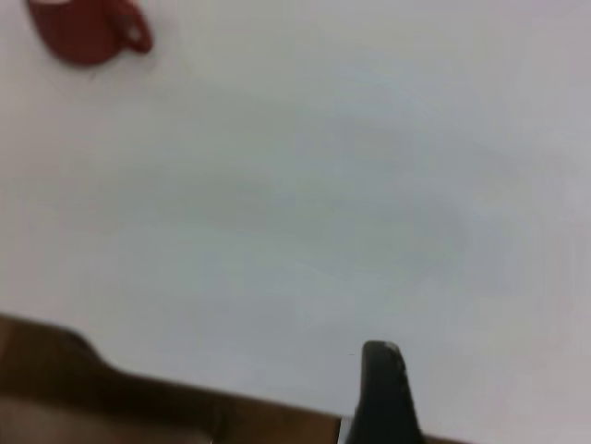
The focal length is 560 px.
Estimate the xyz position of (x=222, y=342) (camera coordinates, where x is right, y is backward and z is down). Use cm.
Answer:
(-5.7, -46.6, 9.6)

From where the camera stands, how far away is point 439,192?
1.725 feet

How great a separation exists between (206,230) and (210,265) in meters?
0.033

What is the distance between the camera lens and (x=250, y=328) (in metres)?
0.471

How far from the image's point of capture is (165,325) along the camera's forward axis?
0.471 m

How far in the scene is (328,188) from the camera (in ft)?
1.722

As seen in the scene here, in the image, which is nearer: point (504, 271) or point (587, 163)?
point (504, 271)

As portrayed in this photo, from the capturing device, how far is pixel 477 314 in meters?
0.481

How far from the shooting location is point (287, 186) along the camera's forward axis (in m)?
0.525

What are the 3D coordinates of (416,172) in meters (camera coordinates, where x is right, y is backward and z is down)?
(0.120, -0.534, -0.051)

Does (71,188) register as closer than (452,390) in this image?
No

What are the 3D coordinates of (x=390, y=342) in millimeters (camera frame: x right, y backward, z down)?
(83, -470, 97)

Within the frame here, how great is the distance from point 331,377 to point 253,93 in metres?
0.286

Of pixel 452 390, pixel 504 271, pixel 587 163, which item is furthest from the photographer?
pixel 587 163

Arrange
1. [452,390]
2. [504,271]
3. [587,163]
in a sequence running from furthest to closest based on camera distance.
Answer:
[587,163]
[504,271]
[452,390]

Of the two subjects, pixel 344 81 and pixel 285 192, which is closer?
pixel 285 192

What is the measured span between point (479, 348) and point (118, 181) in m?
0.351

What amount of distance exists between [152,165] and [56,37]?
0.152 meters

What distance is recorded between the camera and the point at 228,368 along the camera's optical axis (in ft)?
1.503

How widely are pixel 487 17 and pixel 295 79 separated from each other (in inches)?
8.74

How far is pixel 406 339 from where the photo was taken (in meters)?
0.471

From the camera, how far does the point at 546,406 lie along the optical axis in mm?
453

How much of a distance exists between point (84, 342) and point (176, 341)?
0.075 meters
